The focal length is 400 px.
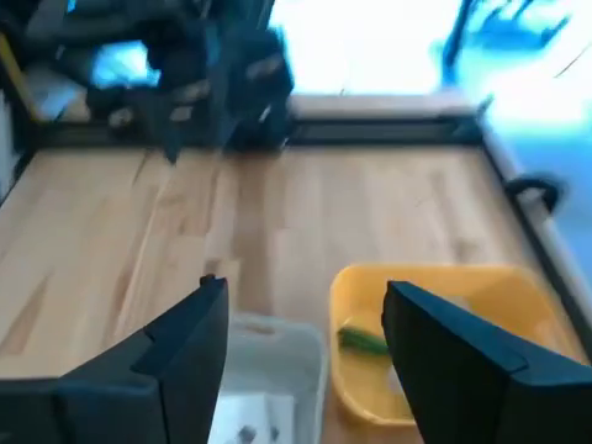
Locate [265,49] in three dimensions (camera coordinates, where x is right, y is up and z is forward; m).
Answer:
(-0.025, 0.141, 0.328)

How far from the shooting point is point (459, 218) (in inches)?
21.84

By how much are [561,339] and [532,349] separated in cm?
38.0

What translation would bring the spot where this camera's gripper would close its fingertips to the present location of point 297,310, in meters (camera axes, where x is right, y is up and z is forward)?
(-0.002, -0.081, 0.345)

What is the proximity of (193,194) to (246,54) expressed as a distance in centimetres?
29.2

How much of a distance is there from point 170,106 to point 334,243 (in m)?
0.274

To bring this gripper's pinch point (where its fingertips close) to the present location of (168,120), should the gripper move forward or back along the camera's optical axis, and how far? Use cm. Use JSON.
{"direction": "forward", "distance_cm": 22.9}

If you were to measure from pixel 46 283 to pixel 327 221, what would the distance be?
0.365 m

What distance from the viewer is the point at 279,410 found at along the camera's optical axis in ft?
1.240

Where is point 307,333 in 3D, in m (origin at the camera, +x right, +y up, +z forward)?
(0.010, -0.098, 0.351)

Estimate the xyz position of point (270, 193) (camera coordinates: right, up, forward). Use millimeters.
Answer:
(-38, 42, 585)

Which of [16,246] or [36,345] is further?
[16,246]

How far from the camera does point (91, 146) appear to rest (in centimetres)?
65.3

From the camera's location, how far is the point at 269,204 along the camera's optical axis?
1.868 feet

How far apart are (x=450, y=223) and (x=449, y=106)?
0.880 feet

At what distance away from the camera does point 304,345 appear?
14.31 inches

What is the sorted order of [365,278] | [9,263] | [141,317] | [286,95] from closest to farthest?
[286,95] < [365,278] < [141,317] < [9,263]

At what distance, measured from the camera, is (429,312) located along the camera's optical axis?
0.274ft

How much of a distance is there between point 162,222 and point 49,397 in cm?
53.4

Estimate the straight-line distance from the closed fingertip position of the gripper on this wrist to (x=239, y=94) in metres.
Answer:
0.267

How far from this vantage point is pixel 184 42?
0.323m

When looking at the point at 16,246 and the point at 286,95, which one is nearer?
the point at 286,95

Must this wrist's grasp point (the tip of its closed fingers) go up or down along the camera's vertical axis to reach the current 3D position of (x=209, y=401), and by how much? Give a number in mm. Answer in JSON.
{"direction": "down", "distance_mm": 19}

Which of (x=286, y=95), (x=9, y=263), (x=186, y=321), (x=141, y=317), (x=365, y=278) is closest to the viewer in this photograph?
(x=186, y=321)

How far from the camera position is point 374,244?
521 mm

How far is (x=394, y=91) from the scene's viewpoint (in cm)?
75.3
